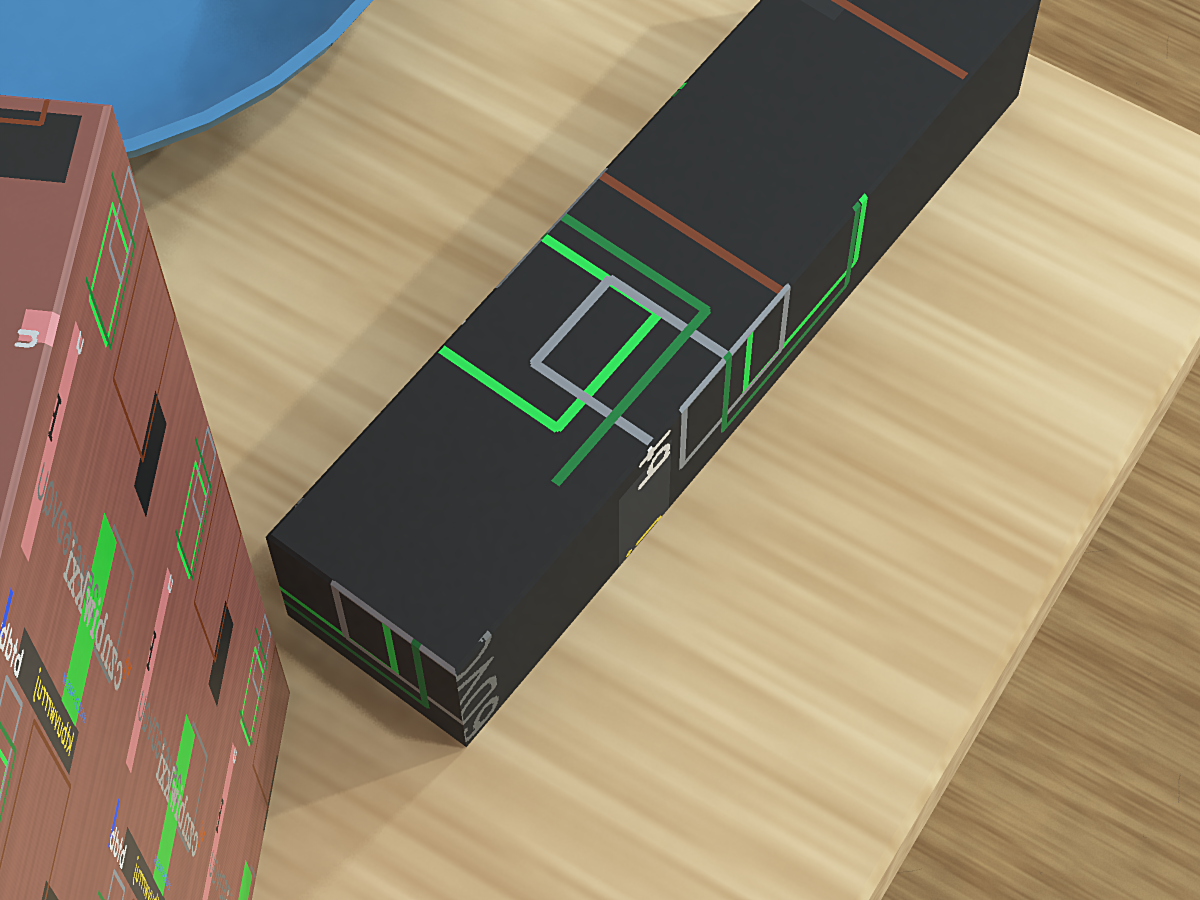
Q: Please report the distance between the lens and pixel <33, 218>. In cm, please.
A: 31.5 cm
Q: Estimate the camera's range to pixel <50, 194>. In cm, please.
A: 31.7 cm
Q: camera to pixel <535, 271> distance pls
In cm, please.
A: 50.0 cm
Q: What depth does the camera see pixel <948, 202> at? In cm, please.
A: 55.1 cm
Q: how far away is pixel <1102, 776> from the camera in this shot
In cm, please.
A: 146.8 cm
Q: i need the depth for pixel <280, 730>
In cm, please.
A: 49.2 cm
Q: Is pixel <370, 880> more than 100 cm from where the picture was taken? Write 1 for yes and 0 for no.
A: 0
